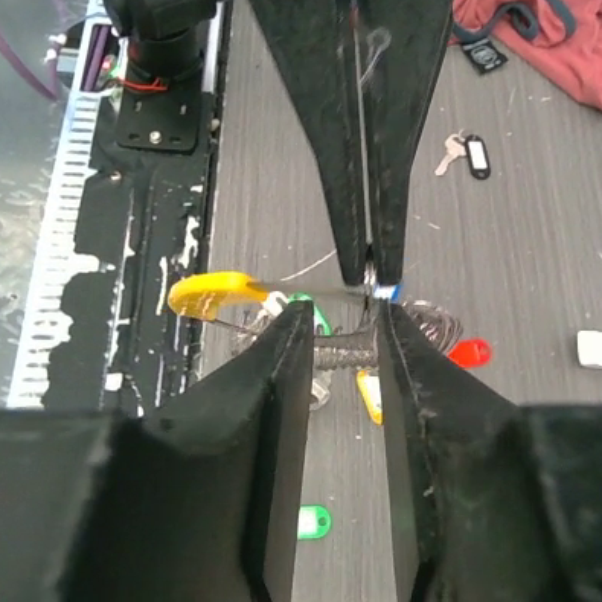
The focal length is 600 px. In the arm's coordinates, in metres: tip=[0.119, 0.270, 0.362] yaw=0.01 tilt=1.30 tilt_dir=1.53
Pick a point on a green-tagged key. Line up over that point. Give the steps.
Green-tagged key: at (316, 518)
Spot straight below the gripper: (263, 448)
Error right in the picture ≈ 0.043 m
Error up in the picture ≈ -0.049 m
Picture right, in the arm's axes = (cos(yaw), sin(yaw)) = (cos(0.01), sin(0.01)) = (1.000, 0.010)
Picture up, in the arm's axes = (-sin(yaw), cos(yaw)) = (-0.010, 1.000)
Move = error right * picture right + error up * picture up = 0.043 * (1.000, 0.010) + (-0.049) * (-0.010, 1.000) = (0.043, -0.049) m
Goal = tip + move = (0.119, 0.270) + (0.043, -0.049) = (0.162, 0.221) m
Distance to move = sqrt(0.043^2 + (-0.049)^2) = 0.065 m
Lined up already (within 0.02 m)? 0.065 >= 0.02, so no
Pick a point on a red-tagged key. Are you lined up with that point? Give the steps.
Red-tagged key: at (471, 354)
Spot straight below the gripper: (263, 448)
Error right in the picture ≈ 0.171 m
Error up in the picture ≈ 0.078 m
Picture right, in the arm's axes = (cos(yaw), sin(yaw)) = (cos(0.01), sin(0.01)) = (1.000, 0.010)
Picture up, in the arm's axes = (-sin(yaw), cos(yaw)) = (-0.010, 1.000)
Move = error right * picture right + error up * picture up = 0.171 * (1.000, 0.010) + 0.078 * (-0.010, 1.000) = (0.170, 0.080) m
Goal = tip + move = (0.119, 0.270) + (0.170, 0.080) = (0.289, 0.350) m
Distance to move = sqrt(0.170^2 + 0.080^2) = 0.188 m
Lined up (within 0.02 m)? 0.188 >= 0.02, so no
